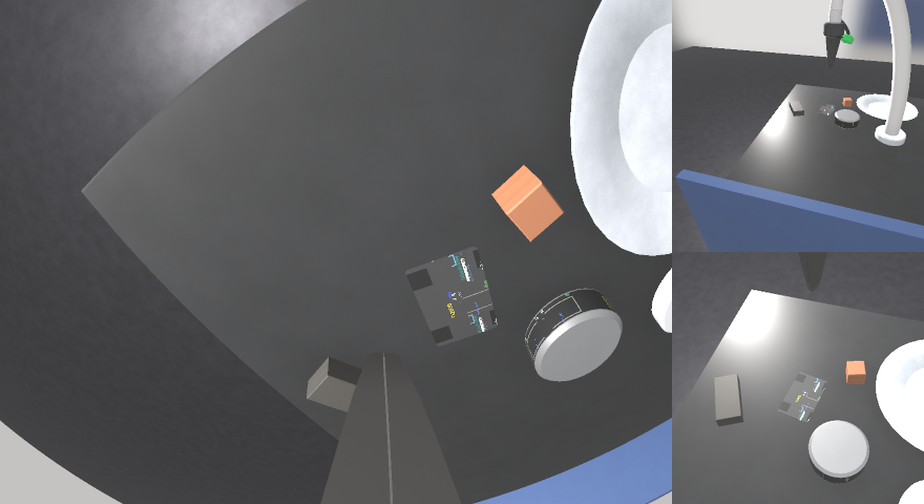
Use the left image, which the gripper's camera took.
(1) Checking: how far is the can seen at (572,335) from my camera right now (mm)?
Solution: Approx. 252 mm
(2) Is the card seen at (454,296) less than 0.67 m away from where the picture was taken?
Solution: Yes
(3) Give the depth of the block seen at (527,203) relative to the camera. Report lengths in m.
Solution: Approx. 0.202 m
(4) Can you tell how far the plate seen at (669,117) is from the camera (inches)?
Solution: Approx. 7.2 in
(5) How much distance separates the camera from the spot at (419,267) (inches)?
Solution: Approx. 10.4 in
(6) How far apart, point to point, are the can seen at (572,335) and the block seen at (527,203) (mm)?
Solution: Approx. 127 mm
